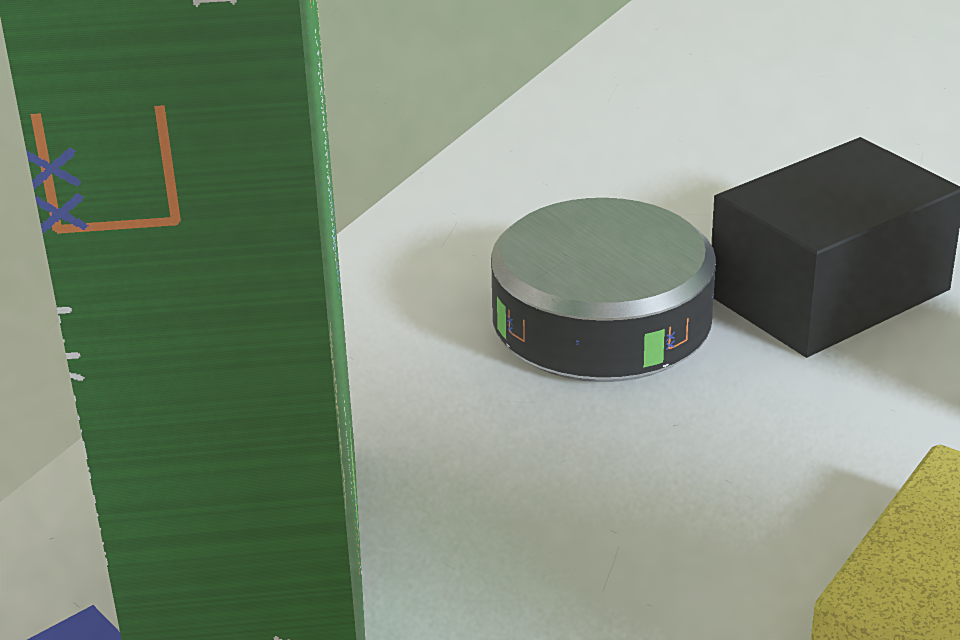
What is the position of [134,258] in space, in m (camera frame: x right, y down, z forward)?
(-0.065, -0.012, 0.320)

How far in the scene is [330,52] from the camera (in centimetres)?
306.8

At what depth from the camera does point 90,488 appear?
0.582 meters

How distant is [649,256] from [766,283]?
0.046m

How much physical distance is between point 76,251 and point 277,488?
0.225 ft

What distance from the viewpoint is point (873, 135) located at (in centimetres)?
78.5

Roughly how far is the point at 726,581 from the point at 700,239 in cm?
15.6

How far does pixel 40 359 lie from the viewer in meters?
2.268

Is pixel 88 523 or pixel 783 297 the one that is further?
pixel 783 297

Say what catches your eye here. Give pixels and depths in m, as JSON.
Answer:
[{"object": "box", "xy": [834, 244], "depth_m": 0.614}]

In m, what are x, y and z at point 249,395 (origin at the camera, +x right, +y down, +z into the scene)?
(-0.046, 0.015, 0.340)

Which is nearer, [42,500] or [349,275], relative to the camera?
[42,500]

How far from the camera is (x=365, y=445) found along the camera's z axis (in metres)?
0.598

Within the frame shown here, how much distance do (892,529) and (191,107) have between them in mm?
293

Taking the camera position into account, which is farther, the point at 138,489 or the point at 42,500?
the point at 42,500

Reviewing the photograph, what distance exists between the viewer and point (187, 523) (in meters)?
0.356

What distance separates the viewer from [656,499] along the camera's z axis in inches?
22.41

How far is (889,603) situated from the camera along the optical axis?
0.487 meters
